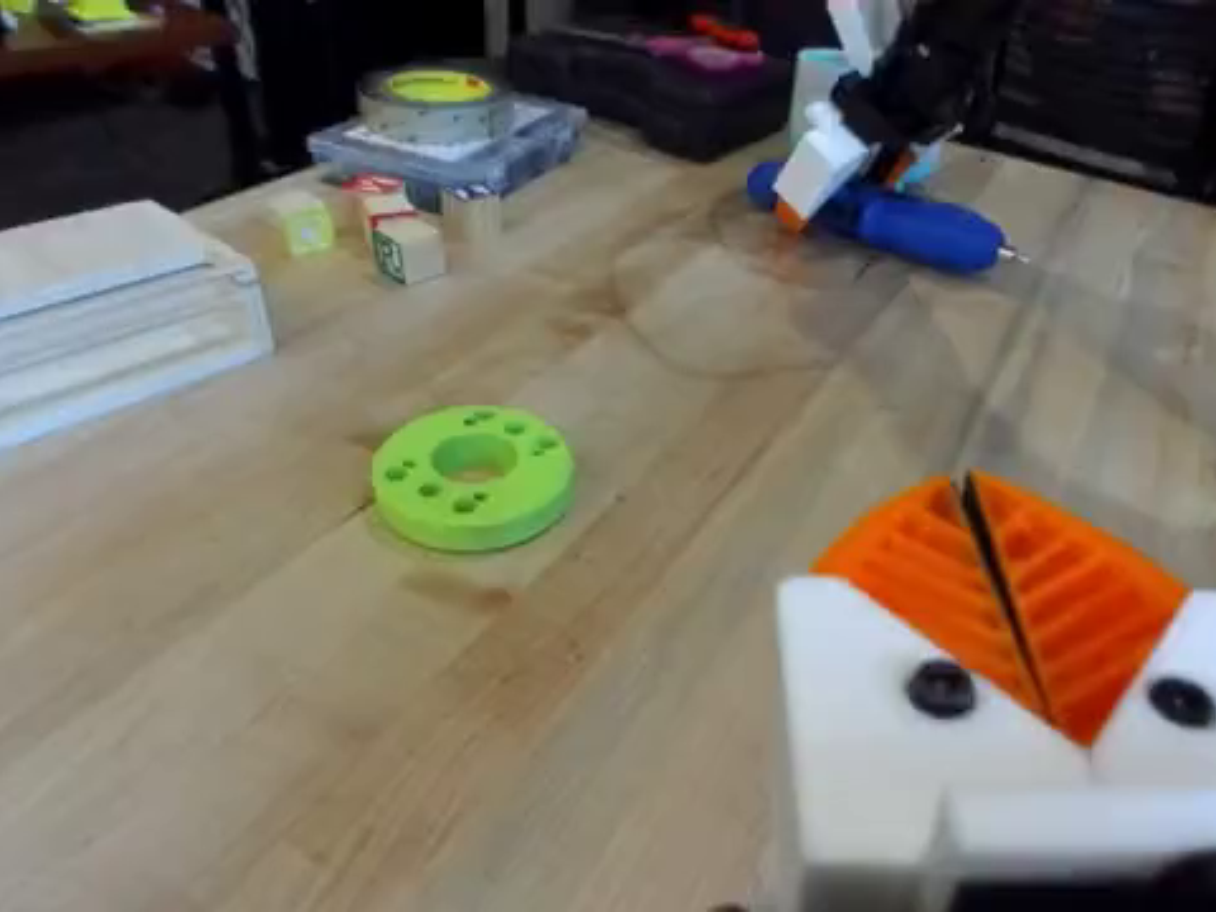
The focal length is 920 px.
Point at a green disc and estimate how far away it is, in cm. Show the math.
Position in the image: (475, 464)
Endpoints: (373, 478), (571, 478)
Size in the image = 571 - 373 = 198 px
Physical size: about 8.5 cm
Depth = focal length * physical size / size in the image = 920 * 8.5 / 198 = 39.5 cm
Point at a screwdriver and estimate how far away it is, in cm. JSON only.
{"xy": [931, 231], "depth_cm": 65.7}
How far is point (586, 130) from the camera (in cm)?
84.5
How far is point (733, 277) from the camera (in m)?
0.64
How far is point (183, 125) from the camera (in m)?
2.94
